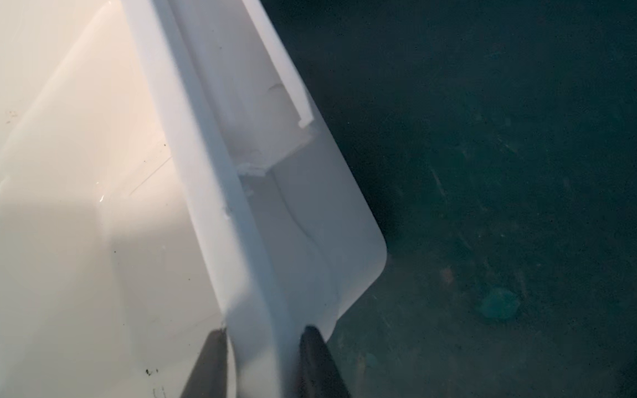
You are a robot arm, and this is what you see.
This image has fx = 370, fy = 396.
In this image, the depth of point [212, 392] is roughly 7.6 centimetres.
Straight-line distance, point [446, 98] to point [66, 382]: 34.9 centimetres.
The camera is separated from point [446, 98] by 25.1 centimetres.
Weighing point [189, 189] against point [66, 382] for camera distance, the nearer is point [189, 189].
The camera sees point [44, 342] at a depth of 29.7 centimetres.
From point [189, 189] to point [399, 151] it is 19.2 centimetres.
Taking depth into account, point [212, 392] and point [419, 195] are 20.5 centimetres apart.
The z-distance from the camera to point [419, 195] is 25.9 centimetres.
